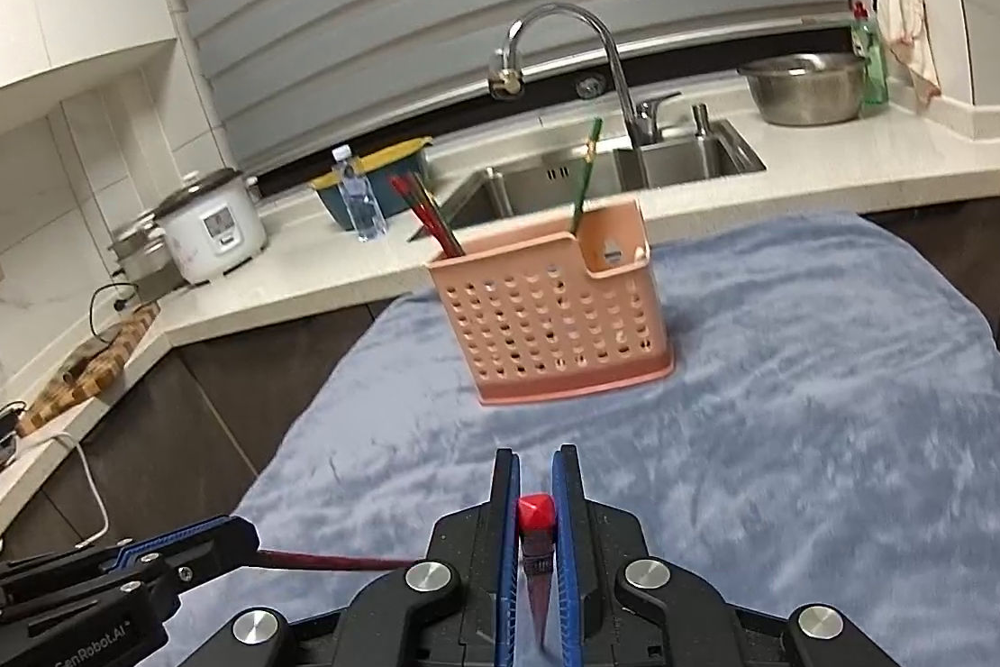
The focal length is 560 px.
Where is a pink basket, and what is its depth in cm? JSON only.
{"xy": [550, 311], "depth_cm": 46.1}
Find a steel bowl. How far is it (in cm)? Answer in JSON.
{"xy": [801, 86], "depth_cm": 85.0}
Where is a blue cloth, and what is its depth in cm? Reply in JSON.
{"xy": [840, 441], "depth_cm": 33.9}
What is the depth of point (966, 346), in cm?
35.7
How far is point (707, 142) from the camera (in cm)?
103.2
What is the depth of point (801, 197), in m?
0.639
